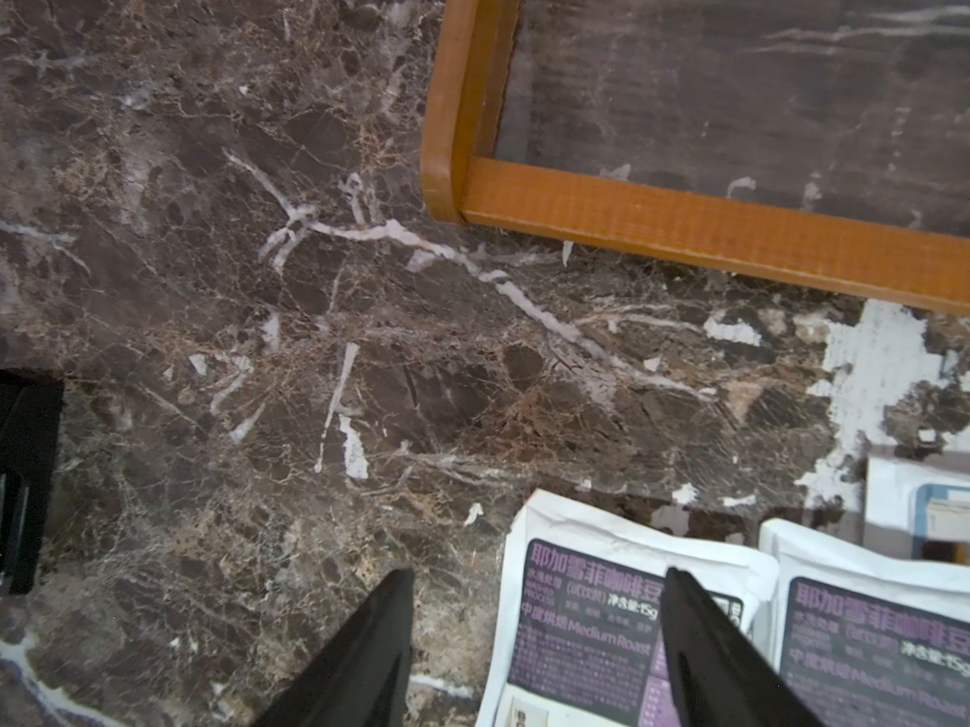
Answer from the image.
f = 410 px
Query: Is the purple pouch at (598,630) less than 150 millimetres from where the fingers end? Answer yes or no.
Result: yes
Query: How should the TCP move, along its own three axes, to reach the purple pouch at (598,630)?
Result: right: 24 millimetres, then down: 67 millimetres, then forward: 32 millimetres
